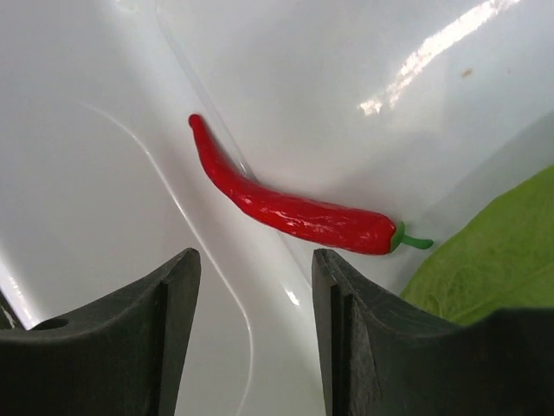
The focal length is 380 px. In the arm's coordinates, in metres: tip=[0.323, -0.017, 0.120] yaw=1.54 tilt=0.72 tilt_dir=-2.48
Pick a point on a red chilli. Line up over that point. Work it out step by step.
Red chilli: pixel (355, 230)
Where the gripper would land: (339, 190)
Offset right in the image ≈ 0.019 m
Offset up in the image ≈ -0.016 m
Image right, in the arm's axes = (cos(yaw), sin(yaw)) = (cos(1.54), sin(1.54)) = (0.031, 1.000)
Image up, in the arm's axes = (-sin(yaw), cos(yaw)) = (-1.000, 0.031)
Move = offset right * image right + offset up * image up = 0.019 * (0.031, 1.000) + (-0.016) * (-1.000, 0.031) = (0.017, 0.019) m
New position = tip + move = (0.323, -0.017) + (0.017, 0.019) = (0.340, 0.002) m
Length of the move = sqrt(0.017^2 + 0.019^2) = 0.025 m
Already lined up (within 0.02 m)? 0.025 >= 0.02, so no
